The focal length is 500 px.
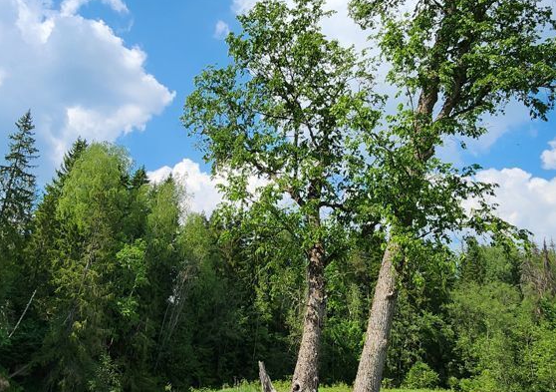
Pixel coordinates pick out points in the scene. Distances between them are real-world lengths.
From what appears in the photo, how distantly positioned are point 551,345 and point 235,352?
154ft

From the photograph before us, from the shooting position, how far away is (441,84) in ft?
45.5

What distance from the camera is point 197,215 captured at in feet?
186

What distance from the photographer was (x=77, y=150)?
59.2 m

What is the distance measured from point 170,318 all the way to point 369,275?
4000 centimetres

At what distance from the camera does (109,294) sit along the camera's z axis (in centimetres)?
4196

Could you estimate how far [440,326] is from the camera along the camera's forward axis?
75388 mm

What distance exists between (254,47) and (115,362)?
35680 mm

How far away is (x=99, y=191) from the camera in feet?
141

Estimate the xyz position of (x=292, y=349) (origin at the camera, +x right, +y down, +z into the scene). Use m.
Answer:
(1.47, 17.42, 62.42)

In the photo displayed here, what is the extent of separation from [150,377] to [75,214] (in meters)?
18.3

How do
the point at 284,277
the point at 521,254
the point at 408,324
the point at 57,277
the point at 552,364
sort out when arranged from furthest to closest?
the point at 552,364, the point at 408,324, the point at 57,277, the point at 284,277, the point at 521,254

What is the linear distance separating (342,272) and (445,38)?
8050 millimetres

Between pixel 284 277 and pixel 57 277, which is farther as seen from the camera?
pixel 57 277

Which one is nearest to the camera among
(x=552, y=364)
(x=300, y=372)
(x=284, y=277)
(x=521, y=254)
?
(x=521, y=254)

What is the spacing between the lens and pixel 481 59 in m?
12.6

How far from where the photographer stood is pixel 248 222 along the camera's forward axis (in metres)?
15.0

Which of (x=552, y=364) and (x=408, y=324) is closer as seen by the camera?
(x=408, y=324)

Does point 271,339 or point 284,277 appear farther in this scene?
point 271,339

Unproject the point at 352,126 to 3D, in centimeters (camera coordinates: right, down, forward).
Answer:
(190, -190, 1299)

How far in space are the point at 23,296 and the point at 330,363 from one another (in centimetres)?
3564

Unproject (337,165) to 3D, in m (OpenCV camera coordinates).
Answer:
(1.76, -1.05, 15.27)

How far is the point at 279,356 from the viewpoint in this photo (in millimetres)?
63122
